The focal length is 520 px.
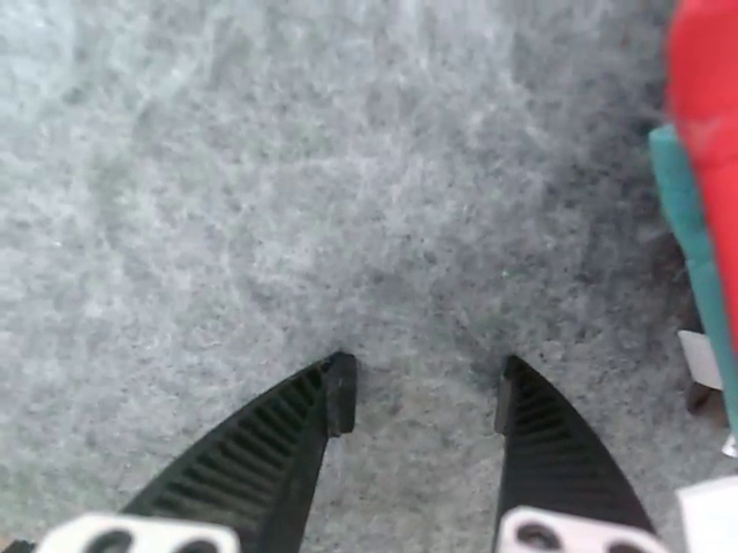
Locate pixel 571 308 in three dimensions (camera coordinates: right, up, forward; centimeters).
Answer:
(6.2, -1.1, 15.6)

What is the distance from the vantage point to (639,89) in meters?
0.135

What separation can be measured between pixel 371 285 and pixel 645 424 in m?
0.100

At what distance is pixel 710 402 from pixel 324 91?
0.153 meters

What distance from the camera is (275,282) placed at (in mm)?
153

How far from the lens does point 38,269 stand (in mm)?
151

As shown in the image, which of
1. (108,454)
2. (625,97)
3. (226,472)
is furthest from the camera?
(108,454)

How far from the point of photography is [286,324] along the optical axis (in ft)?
0.518

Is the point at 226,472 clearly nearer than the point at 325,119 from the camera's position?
Yes

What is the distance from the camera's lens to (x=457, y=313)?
156mm

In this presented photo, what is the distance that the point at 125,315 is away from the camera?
0.157 meters

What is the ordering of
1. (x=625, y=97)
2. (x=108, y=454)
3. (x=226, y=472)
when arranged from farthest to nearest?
(x=108, y=454)
(x=625, y=97)
(x=226, y=472)

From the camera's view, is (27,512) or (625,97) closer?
(625,97)

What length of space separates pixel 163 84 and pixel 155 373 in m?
0.085

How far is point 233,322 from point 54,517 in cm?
9.9

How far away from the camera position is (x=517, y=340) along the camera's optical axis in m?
0.159

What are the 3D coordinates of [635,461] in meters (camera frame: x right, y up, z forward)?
(0.090, -0.062, 0.174)

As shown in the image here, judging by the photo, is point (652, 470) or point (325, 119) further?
point (652, 470)

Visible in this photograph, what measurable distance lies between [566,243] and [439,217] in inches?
1.46

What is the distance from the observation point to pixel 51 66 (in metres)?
0.134

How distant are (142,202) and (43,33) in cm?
4.7

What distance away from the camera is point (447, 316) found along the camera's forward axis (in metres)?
0.157

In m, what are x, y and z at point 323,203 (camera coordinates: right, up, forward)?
(-0.011, 0.019, 0.146)
